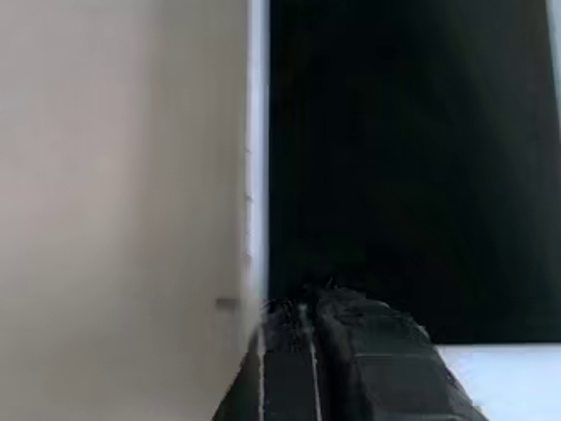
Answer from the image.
### What distance separates pixel x=374, y=398 from pixel x=525, y=361? Answer in millimeters.
42

### What's the as-the-crow-flies distance from pixel x=272, y=355 to pixel x=279, y=196? Answer in millimeters.
38

### I wonder if pixel x=279, y=196 is further away from the camera than pixel x=374, y=398. Return a boolean.
true

### I want to know how far pixel x=272, y=355 is from the camera. Answer in millimeters.
75

### Which is farther out, pixel x=525, y=361 or pixel x=97, y=296?
pixel x=97, y=296

### Depth reading at pixel x=90, y=229? Answer in millimeters.
123

